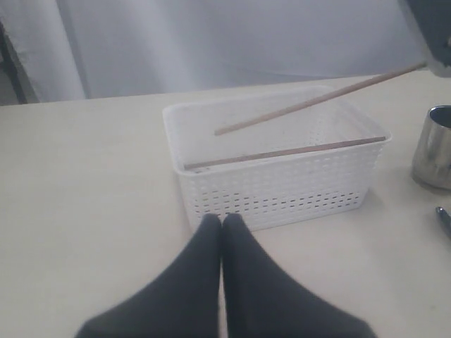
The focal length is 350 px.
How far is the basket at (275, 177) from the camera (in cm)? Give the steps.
True span ≈ 20.2 cm
Edges: (176, 173), (385, 143)
Apparent span = √((385 − 176)² + (173 − 143)²) = 211 px
Distance from the camera = focal length × true span ÷ apparent span = 350 × 20.2 ÷ 211 = 33.5 cm
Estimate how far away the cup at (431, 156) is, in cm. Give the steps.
True span ≈ 9.1 cm
Edges: (431, 108), (431, 186)
Apparent span = 186 − 108 = 78 px
Distance from the camera = focal length × true span ÷ apparent span = 350 × 9.1 ÷ 78 = 40.8 cm
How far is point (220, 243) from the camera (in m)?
0.092
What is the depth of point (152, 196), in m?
0.431
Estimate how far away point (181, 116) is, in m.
0.433
